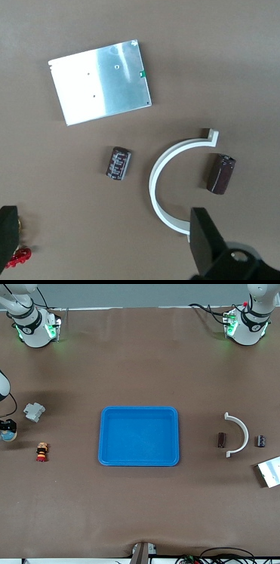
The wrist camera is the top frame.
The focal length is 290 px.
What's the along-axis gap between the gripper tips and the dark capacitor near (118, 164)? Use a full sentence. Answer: To be level with the dark capacitor near (118, 164), the gripper must still advance 29.2cm.
